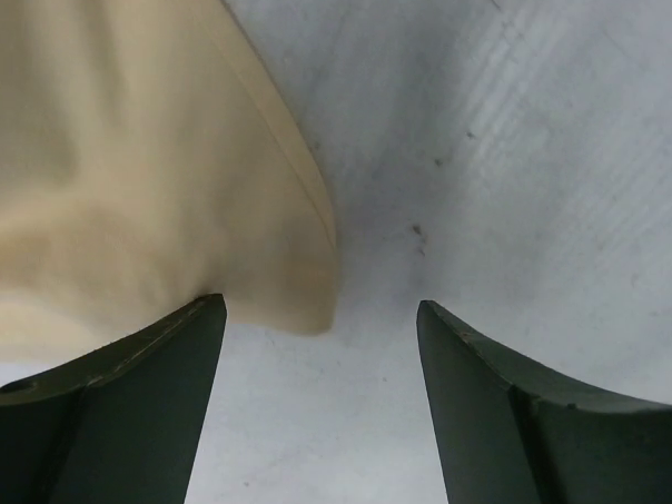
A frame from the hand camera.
Measure the straight-line distance from point <344, 260> to point <327, 295>. [mm] No need to be exact. 16
Does the camera see point <344, 260> at a greater distance than point <204, 86>? (yes/no) yes
distance from camera to point <226, 465>? [mm] No need to be exact. 226
what is distance of point <476, 307> to the camera
[mm] No need to be exact. 158
Tell me the distance from the viewpoint to point <628, 221>. [mm] No need to be exact. 136
How long would a straight line from point <476, 307> to point <204, 86> be? [mm] No need to be exact. 115
How distant is point <628, 221> from point <226, 465>? [mm] No need to be exact. 212
depth from camera for point <327, 295>
[mm] No need to be exact. 156
